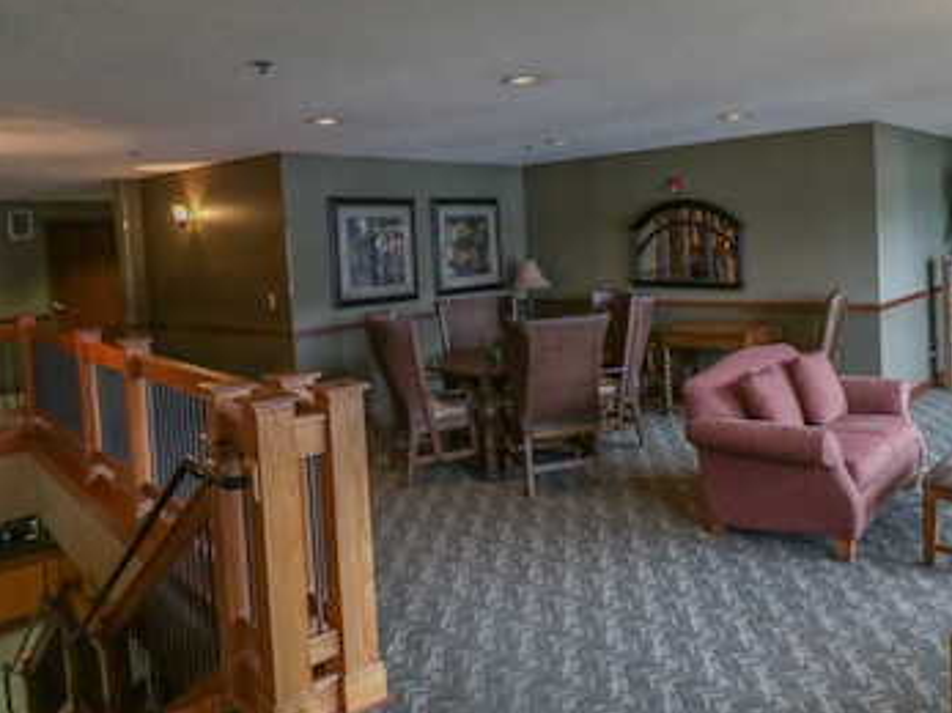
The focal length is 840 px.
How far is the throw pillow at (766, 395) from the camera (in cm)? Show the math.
Endpoints: (768, 365), (790, 425)
True span ≈ 31.5 cm
Apparent span = √((790 − 768)² + (425 − 365)²) = 64 px
Distance from the camera = focal length × true span / apparent span = 840 × 31.5 / 64 = 413.4 cm
